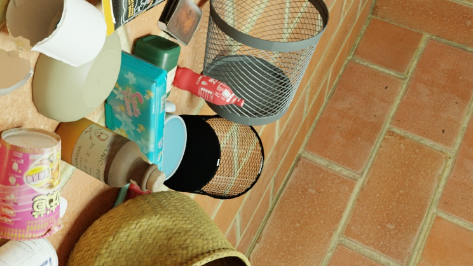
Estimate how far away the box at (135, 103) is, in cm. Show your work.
Edge pixels: (122, 52), (161, 168)
True span: about 18.8 cm
Apparent span = sqrt((161 - 122)^2 + (168 - 52)^2) = 122 px
Focal length: about 580 px
Distance = focal length * true span / apparent span = 580 * 18.8 / 122 = 89.4 cm
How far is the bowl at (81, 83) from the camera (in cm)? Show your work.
Edge pixels: (32, 77), (117, 77)
True span: about 11.1 cm
Apparent span = 117 - 32 = 85 px
Distance = focal length * true span / apparent span = 580 * 11.1 / 85 = 75.7 cm
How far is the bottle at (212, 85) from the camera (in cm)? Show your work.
Edge pixels: (174, 76), (244, 103)
True span: about 13.6 cm
Apparent span = sqrt((244 - 174)^2 + (103 - 76)^2) = 75 px
Distance = focal length * true span / apparent span = 580 * 13.6 / 75 = 105.2 cm
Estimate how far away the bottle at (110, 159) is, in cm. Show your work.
Edge pixels: (55, 128), (163, 186)
True span: about 16.5 cm
Apparent span = sqrt((163 - 55)^2 + (186 - 128)^2) = 123 px
Distance = focal length * true span / apparent span = 580 * 16.5 / 123 = 77.8 cm
